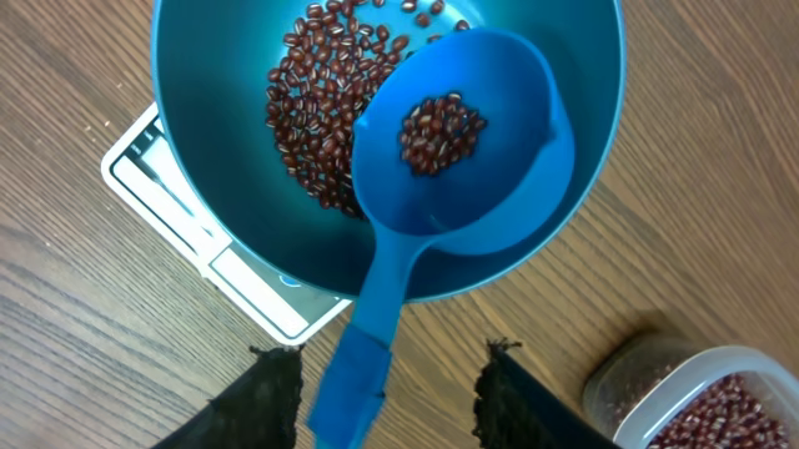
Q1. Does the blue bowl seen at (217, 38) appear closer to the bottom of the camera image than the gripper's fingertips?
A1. No.

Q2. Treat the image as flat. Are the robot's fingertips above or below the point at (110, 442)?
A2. The robot's fingertips appear above the point at (110, 442) in the image.

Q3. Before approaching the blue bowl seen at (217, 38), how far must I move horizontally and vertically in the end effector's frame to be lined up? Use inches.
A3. Move 2.9 in to the left and 2.8 in up.

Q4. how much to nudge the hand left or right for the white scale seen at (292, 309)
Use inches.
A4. From here, 2.5 in to the left.

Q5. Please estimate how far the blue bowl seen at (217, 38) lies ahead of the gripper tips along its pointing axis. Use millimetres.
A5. 108 mm ahead.

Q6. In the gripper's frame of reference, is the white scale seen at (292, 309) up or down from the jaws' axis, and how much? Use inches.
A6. It's 3.0 in down.

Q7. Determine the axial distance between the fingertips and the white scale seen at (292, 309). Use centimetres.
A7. About 12.5 cm.

